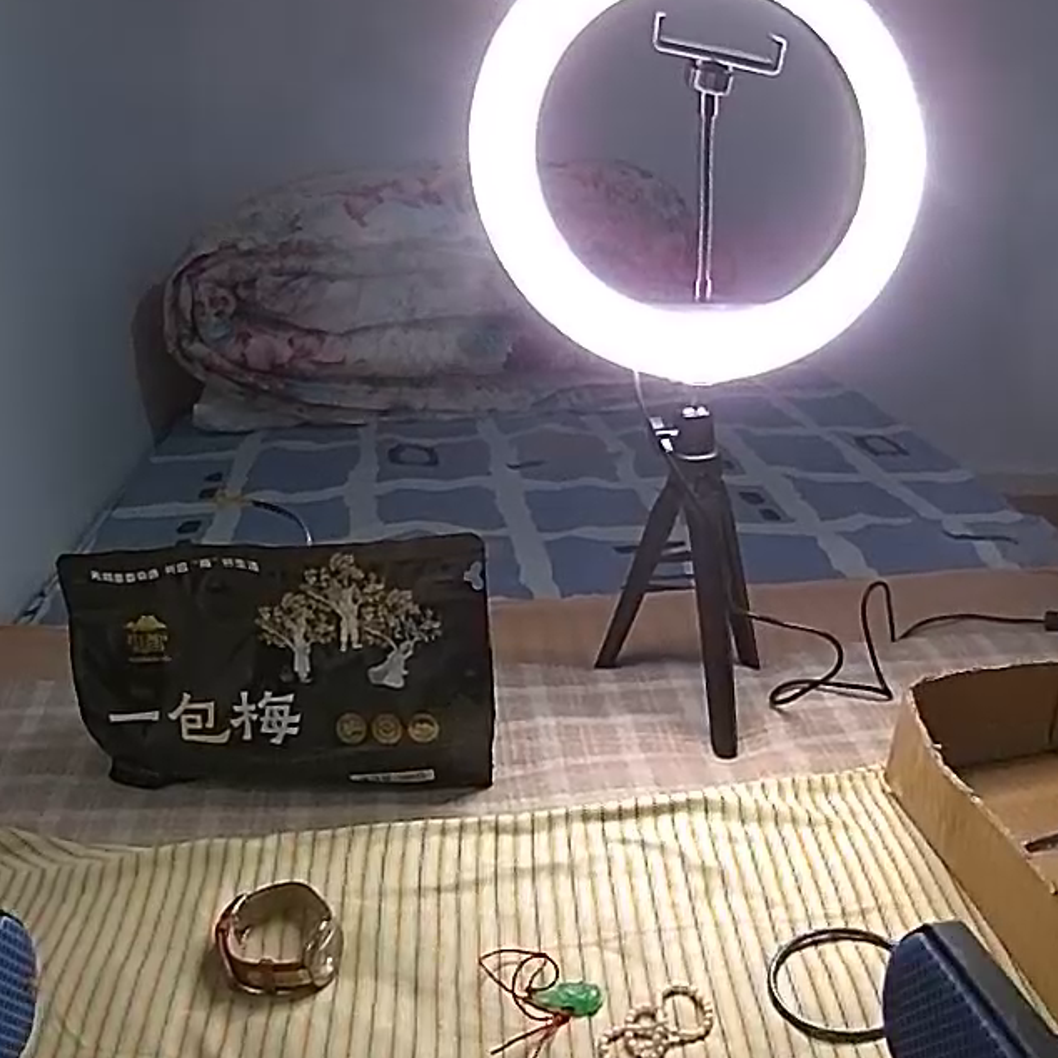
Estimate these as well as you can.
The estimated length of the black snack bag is 23.7 cm.
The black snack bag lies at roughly 56.0 cm from the camera.
